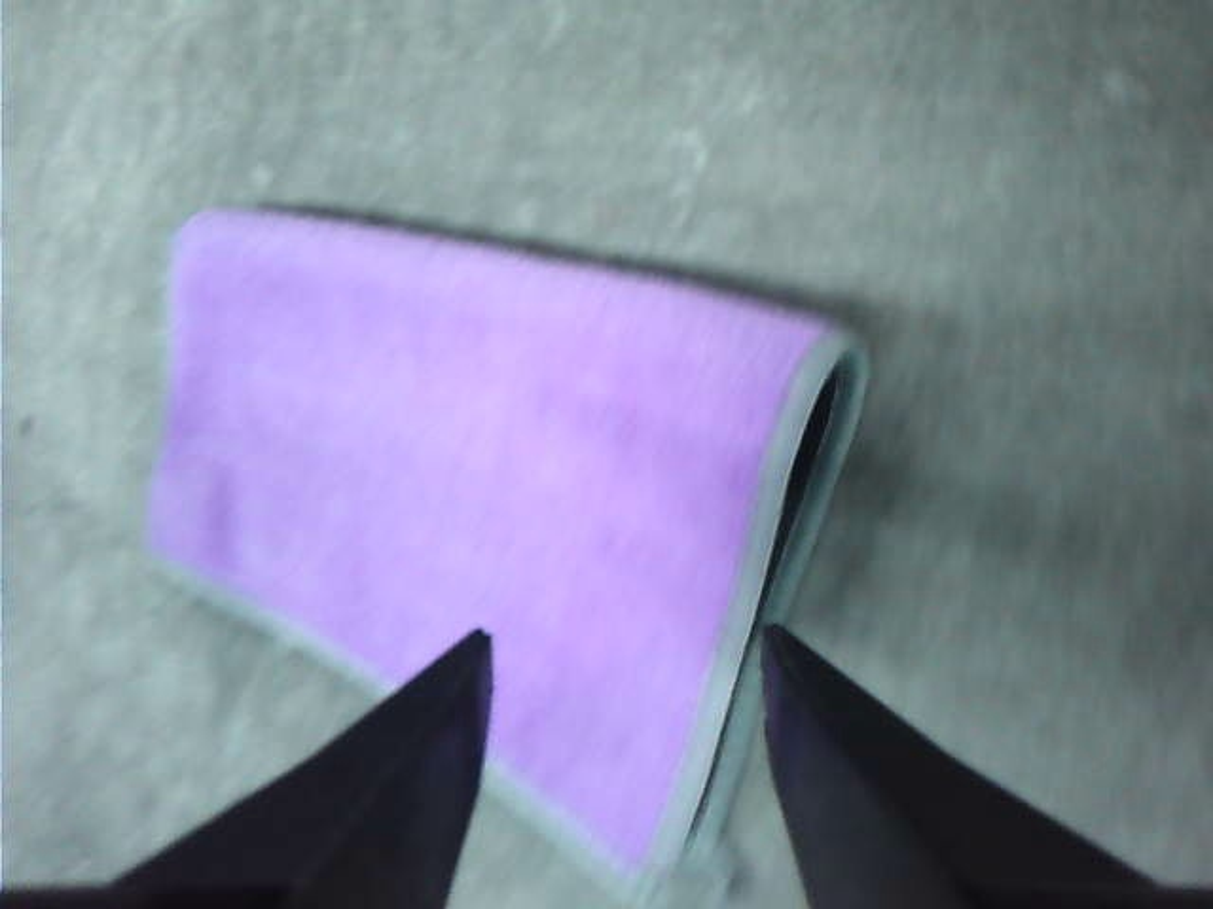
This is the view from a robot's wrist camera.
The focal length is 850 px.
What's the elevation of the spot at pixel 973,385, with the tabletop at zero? 0.0 centimeters
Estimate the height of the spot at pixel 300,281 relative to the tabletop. 1.8 centimeters
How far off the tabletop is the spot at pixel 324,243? 1.6 centimeters
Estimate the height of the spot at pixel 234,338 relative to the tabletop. 1.6 centimeters
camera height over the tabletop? 17.3 centimeters
